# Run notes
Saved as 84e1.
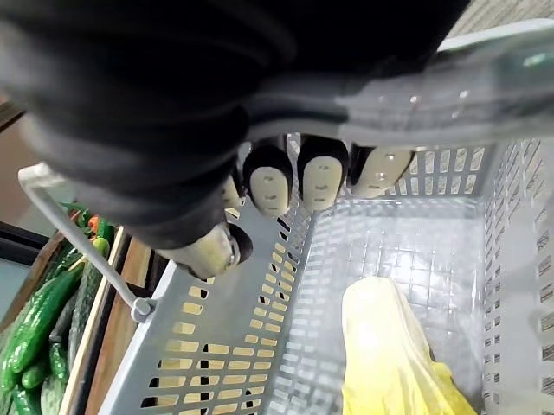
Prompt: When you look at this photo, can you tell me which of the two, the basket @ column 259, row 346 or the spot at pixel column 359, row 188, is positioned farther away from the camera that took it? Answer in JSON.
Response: {"estimate": "basket @ column 259, row 346"}

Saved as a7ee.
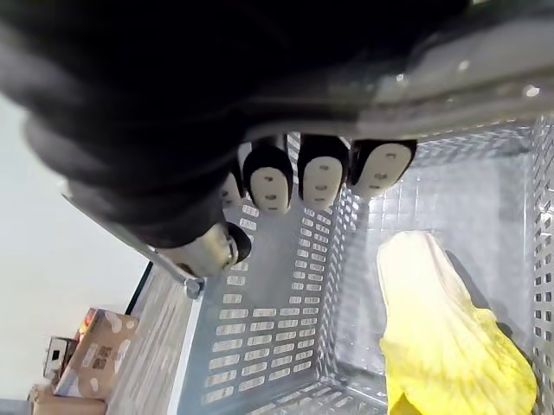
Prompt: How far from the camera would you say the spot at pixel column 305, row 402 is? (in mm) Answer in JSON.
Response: {"estimate_mm": 259}

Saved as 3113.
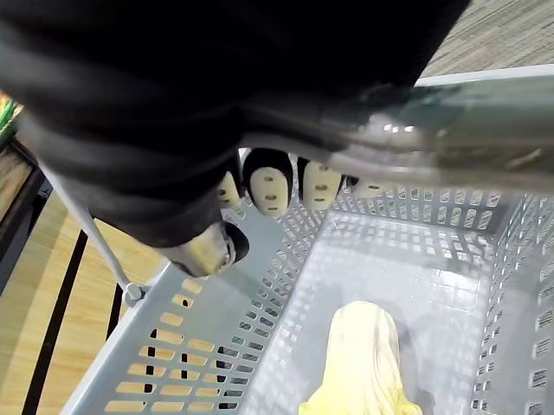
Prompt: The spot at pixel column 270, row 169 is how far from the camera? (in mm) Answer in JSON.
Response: {"estimate_mm": 85}

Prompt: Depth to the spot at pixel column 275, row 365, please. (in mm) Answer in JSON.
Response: {"estimate_mm": 288}

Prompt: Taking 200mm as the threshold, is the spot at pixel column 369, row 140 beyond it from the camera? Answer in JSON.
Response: {"estimate": false}

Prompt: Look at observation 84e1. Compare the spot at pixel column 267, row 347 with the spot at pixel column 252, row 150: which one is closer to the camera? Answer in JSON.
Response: {"estimate": "spot at pixel column 252, row 150"}

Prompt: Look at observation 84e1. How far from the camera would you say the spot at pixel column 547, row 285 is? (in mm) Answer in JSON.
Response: {"estimate_mm": 128}

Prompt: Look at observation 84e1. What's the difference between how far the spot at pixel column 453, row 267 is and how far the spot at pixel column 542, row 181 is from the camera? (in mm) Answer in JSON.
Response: {"estimate_mm": 122}

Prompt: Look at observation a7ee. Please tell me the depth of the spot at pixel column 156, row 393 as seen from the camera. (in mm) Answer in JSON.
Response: {"estimate_mm": 1030}

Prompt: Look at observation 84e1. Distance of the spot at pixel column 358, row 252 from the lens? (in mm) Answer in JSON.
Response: {"estimate_mm": 322}

